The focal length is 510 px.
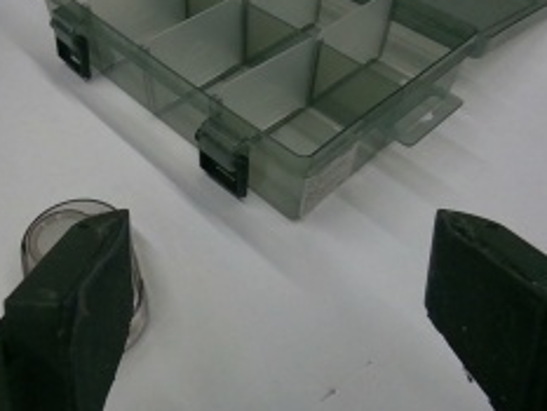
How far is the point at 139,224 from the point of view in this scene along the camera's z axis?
0.709 feet

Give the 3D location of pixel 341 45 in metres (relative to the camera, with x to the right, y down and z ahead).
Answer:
(0.034, -0.080, 0.260)

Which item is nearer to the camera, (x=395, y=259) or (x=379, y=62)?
(x=395, y=259)

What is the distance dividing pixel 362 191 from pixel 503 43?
15.4 centimetres

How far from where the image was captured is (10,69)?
27.7cm

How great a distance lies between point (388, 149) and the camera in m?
0.255

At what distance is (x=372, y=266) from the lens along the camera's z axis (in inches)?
8.29

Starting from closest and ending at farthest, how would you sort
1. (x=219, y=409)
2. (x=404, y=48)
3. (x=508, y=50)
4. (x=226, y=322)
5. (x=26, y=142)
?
(x=219, y=409)
(x=226, y=322)
(x=26, y=142)
(x=404, y=48)
(x=508, y=50)

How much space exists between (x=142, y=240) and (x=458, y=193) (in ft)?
0.471

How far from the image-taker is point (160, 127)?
10.00 inches

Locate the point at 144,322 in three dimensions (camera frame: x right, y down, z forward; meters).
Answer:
(-0.048, 0.044, 0.188)

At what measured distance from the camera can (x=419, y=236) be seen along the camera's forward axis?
0.731ft

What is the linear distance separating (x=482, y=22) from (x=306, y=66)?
5.78 inches

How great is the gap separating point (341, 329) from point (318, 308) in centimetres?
1.2

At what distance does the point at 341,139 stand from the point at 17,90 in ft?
0.591

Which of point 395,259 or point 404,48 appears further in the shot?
point 404,48

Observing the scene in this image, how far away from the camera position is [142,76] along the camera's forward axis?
243 mm

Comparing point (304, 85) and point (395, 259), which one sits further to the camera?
point (304, 85)

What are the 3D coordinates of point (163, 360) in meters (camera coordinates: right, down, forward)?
(-0.040, 0.055, 0.179)

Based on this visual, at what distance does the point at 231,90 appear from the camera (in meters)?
0.212

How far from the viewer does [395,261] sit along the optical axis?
213 mm

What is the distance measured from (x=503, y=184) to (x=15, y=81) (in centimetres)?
25.7

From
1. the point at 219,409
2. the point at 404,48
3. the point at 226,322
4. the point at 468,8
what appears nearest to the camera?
the point at 219,409
